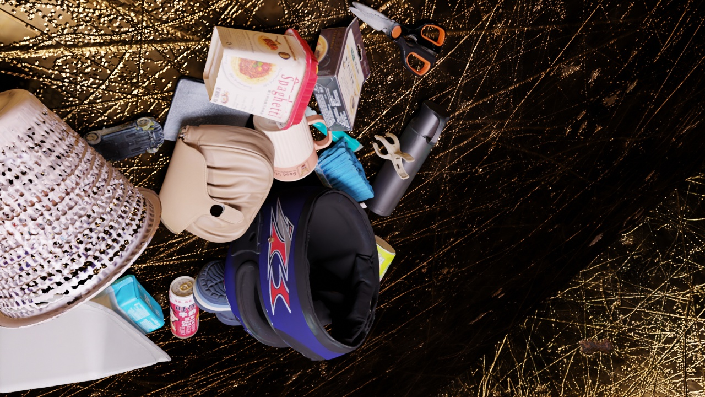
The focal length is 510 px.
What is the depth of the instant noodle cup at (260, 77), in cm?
67.2
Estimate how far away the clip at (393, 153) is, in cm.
94.5
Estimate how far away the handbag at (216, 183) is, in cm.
74.7
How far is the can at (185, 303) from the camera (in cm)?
97.0
